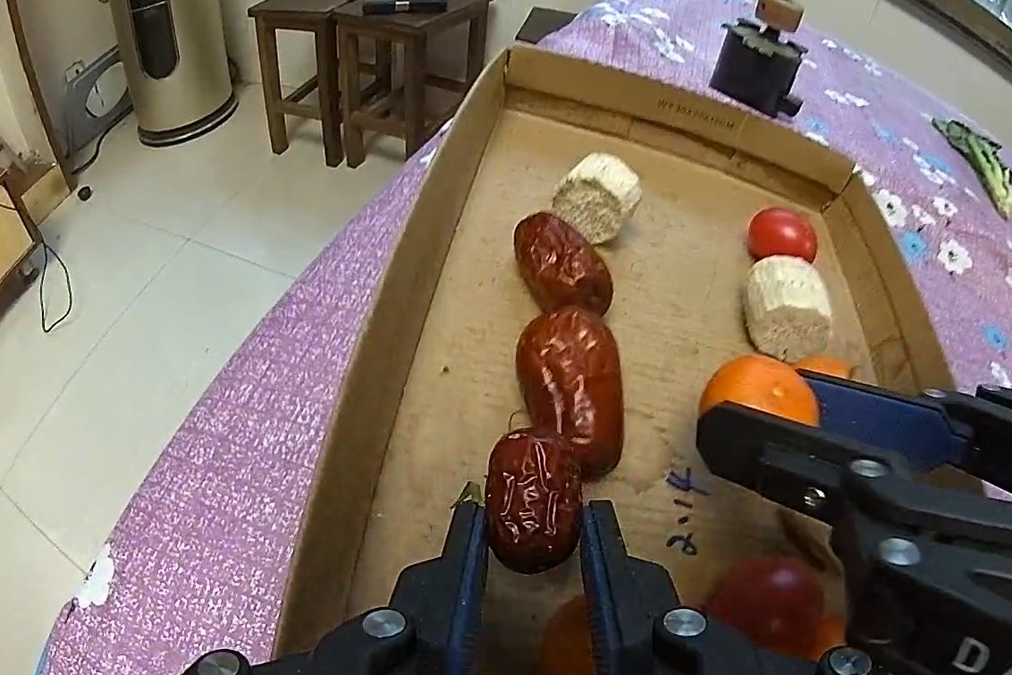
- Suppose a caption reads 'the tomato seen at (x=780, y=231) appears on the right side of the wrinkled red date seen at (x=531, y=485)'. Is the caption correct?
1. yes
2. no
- 1
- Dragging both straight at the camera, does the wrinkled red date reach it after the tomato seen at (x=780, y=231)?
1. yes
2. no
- 2
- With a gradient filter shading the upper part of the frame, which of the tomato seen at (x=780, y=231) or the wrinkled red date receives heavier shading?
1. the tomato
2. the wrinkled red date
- 1
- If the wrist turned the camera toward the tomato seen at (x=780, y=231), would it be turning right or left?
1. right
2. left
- 1
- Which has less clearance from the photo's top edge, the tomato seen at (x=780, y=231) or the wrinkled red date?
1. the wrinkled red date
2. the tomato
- 2
